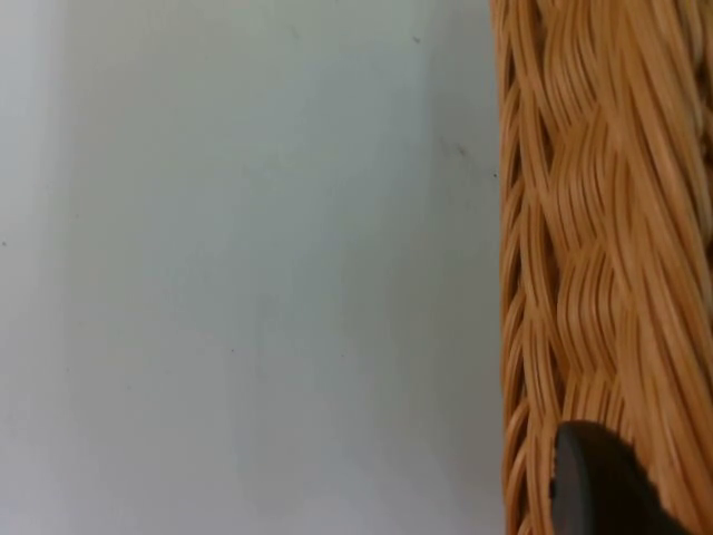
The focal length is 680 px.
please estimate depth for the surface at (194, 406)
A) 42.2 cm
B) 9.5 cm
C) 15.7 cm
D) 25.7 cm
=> D
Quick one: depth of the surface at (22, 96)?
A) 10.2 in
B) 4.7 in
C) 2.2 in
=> A
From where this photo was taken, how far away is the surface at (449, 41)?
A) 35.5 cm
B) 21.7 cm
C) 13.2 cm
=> A
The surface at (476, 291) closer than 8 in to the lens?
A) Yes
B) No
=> B
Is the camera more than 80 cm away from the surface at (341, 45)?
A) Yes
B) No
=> B
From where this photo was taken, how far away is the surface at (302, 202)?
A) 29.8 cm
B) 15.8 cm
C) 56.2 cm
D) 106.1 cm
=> A
